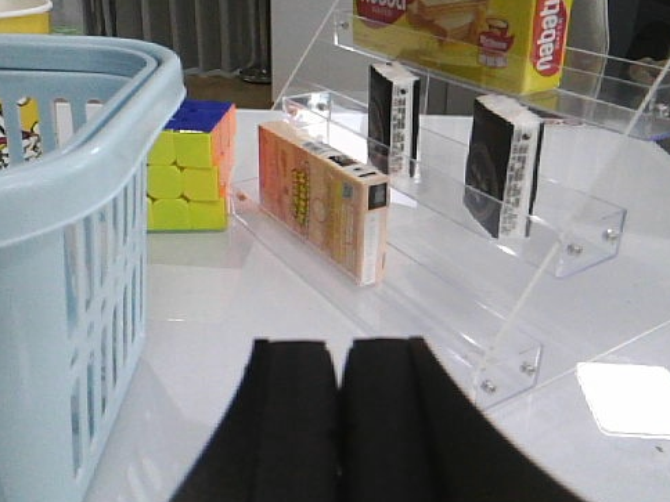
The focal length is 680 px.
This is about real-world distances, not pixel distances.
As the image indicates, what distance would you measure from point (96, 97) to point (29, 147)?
0.053m

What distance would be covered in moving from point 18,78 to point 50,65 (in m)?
0.018

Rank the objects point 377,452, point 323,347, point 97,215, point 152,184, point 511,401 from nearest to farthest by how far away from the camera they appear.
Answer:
1. point 377,452
2. point 323,347
3. point 97,215
4. point 511,401
5. point 152,184

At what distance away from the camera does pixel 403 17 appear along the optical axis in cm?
51.9

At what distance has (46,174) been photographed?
0.666 feet

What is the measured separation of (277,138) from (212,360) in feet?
0.662

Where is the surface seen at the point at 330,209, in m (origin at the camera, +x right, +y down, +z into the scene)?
(-0.004, -0.031, 0.502)

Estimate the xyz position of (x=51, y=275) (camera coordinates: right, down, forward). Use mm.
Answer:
(-97, 8, 236)

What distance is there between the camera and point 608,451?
37.0 cm

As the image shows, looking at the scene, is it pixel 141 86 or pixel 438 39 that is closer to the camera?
pixel 141 86

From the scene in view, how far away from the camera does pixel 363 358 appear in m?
0.106

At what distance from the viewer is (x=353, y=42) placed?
579mm

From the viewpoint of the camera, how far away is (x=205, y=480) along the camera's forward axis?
0.258 ft

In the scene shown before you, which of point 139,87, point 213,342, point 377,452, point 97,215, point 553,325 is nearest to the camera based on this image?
point 377,452

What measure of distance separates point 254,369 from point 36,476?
0.217m

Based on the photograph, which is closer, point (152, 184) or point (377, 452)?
point (377, 452)

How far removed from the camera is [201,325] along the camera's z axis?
46.0 cm

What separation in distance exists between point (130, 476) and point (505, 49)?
340 mm

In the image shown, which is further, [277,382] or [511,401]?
[511,401]

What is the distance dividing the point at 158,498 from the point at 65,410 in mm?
83

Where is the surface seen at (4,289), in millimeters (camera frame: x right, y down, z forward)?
(-106, 12, 221)

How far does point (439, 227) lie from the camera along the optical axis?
60.0cm

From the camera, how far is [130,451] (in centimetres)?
36.1
